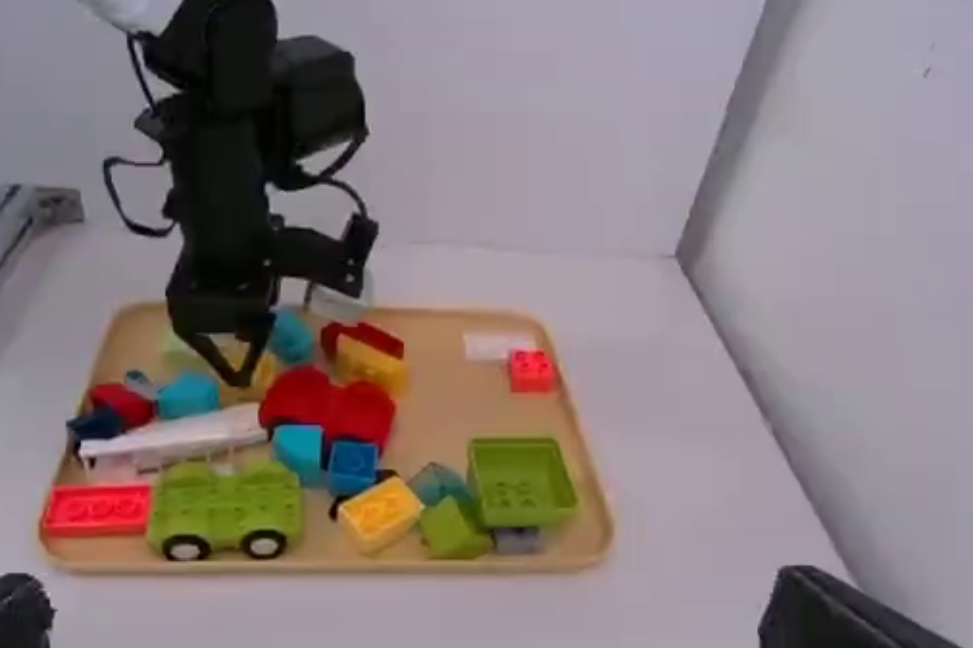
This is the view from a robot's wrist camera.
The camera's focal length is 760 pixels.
Counting pixel columns from the left edge, does the flat red brick at pixel column 99, row 510 come after the middle column? No.
Would someone who claims the green wheeled block at pixel column 227, row 506 lies left of the image centre be mistaken? No.
